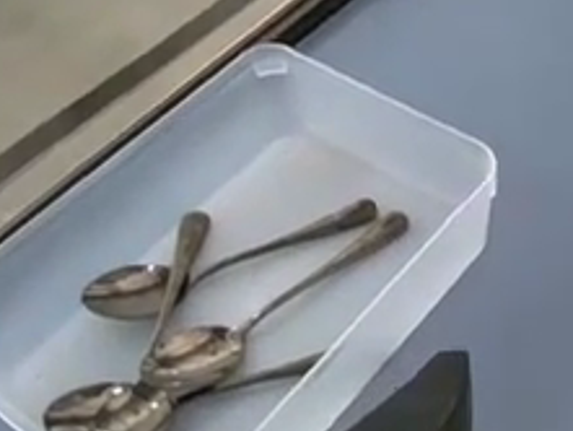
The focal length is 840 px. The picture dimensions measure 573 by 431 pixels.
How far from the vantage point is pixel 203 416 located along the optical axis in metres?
0.460

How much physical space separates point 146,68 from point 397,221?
1.615 meters

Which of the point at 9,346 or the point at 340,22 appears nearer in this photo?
the point at 9,346

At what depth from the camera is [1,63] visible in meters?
2.140

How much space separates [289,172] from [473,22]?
0.615 ft

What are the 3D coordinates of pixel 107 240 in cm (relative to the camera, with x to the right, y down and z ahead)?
(-10.0, 1.5, 53.2)

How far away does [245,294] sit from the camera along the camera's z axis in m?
0.503

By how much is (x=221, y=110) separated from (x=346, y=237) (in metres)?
0.114

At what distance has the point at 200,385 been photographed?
466 mm

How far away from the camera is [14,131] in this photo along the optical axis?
1.988 metres

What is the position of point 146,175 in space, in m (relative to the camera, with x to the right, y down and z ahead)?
(-0.078, -0.023, 0.533)

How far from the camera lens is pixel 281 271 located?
50.8 centimetres

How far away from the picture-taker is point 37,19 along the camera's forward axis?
2229mm

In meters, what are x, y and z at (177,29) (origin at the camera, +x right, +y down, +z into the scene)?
(-0.240, -0.434, 2.116)

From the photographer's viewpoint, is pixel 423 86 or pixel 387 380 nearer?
pixel 387 380

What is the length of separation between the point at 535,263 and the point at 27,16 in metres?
1.985

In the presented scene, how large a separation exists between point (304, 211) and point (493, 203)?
0.117 meters

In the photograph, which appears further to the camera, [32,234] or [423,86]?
[423,86]

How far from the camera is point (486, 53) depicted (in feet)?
1.944

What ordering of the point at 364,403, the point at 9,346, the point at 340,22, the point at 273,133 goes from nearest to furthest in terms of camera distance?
the point at 364,403, the point at 9,346, the point at 273,133, the point at 340,22

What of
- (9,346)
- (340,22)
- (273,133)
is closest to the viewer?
(9,346)

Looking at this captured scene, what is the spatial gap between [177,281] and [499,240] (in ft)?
0.607

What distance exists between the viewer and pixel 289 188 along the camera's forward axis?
1.795 feet
